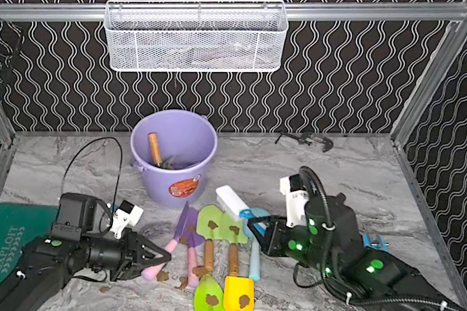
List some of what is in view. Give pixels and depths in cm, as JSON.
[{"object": "lime front trowel wooden handle", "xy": [153, 143], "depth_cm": 104.0}, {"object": "green plastic tool case", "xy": [0, 244], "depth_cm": 94.0}, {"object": "yellow square trowel", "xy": [238, 291], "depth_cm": 91.5}]
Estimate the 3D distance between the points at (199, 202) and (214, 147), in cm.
17.8
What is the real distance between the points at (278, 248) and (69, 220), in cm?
35.4
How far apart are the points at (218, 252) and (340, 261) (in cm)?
43.2
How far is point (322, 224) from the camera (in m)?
0.58
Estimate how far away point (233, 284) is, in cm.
92.2
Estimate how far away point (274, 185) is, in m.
1.12
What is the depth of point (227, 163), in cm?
116.5
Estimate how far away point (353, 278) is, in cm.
56.3
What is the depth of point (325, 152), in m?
1.18
